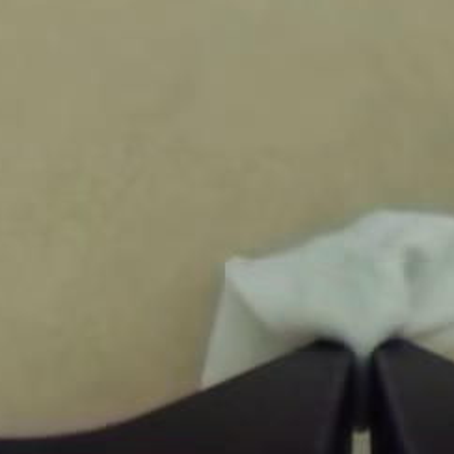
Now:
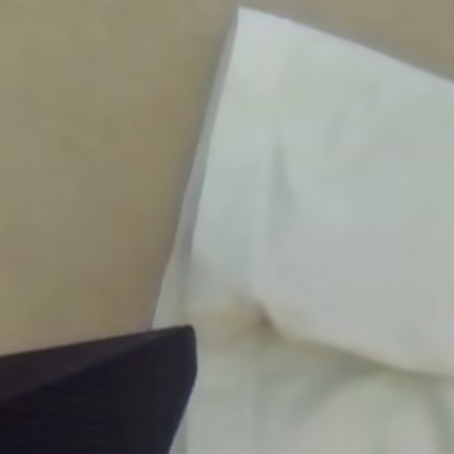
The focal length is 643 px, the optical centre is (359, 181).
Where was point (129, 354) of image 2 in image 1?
on the gripper
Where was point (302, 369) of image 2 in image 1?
out of view
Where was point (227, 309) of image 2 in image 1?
out of view
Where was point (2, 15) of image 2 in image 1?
out of view
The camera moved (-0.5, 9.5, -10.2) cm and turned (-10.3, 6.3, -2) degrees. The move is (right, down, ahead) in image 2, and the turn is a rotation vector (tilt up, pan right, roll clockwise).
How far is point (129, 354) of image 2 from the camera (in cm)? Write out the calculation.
Match in image 1: it moves with the camera, so can't triangulate
Depth by eye ≈ 8.4 cm
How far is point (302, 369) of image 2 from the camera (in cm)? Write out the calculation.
Match in image 1: out of view, so can't triangulate
Depth by eye ≈ 21.9 cm
